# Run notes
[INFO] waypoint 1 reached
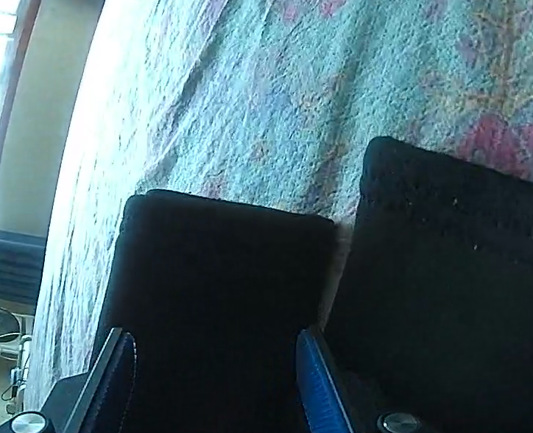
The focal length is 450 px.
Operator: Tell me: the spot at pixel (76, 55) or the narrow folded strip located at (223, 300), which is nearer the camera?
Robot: The narrow folded strip located at (223, 300).
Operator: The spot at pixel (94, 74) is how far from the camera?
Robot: 94.8 cm.
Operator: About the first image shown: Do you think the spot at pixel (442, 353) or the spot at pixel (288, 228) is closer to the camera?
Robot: The spot at pixel (442, 353).
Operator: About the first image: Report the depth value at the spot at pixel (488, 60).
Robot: 12.0 cm.
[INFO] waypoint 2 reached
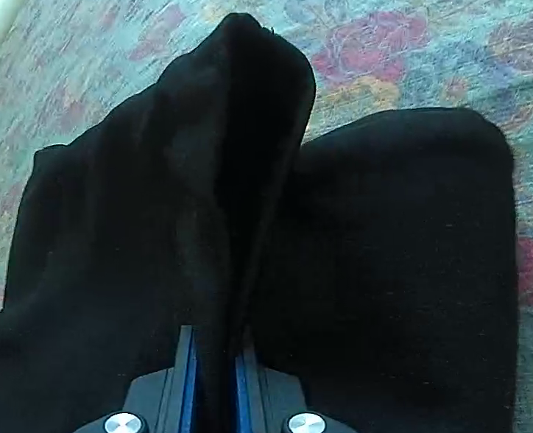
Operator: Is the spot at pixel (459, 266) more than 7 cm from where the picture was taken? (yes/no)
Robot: Yes.
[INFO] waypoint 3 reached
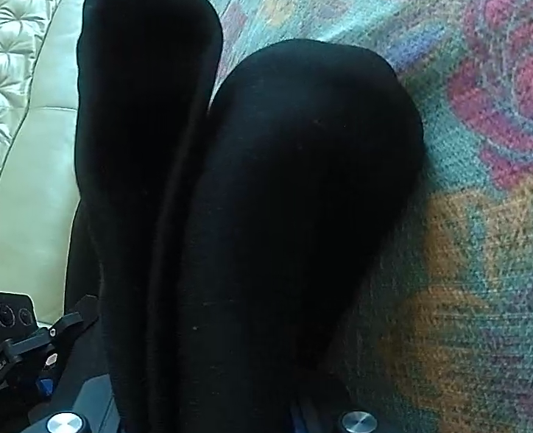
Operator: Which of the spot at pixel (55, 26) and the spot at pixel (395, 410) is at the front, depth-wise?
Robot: The spot at pixel (395, 410).
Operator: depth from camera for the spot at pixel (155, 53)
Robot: 9.5 cm.
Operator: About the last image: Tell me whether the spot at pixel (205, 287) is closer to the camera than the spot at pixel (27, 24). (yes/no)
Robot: Yes.
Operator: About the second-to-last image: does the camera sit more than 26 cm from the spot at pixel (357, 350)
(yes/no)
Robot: No.
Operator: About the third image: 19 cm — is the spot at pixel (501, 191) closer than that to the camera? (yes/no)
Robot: Yes.
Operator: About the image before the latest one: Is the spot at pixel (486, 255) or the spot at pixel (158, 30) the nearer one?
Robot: The spot at pixel (486, 255).
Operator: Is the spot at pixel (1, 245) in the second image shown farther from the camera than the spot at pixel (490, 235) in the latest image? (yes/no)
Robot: Yes.
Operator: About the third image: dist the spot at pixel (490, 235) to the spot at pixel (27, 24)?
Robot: 168.0 cm.
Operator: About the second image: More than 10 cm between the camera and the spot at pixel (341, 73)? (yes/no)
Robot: Yes.
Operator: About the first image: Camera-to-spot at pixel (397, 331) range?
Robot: 12.5 cm.
